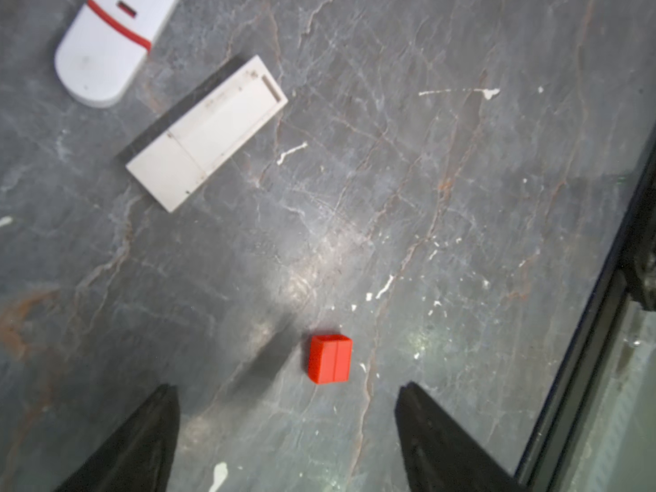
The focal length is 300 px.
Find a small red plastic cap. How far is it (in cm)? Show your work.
Location: (330, 364)
Opposite edges: (309, 358), (351, 360)
Apparent size = sqrt((351 - 309)^2 + (360 - 358)^2) = 42 px
Physical size: about 1.8 cm
Depth = focal length * physical size / apparent size = 300 * 1.8 / 42 = 12.9 cm
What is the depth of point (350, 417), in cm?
13.5
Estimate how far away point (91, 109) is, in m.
0.088
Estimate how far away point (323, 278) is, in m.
0.126
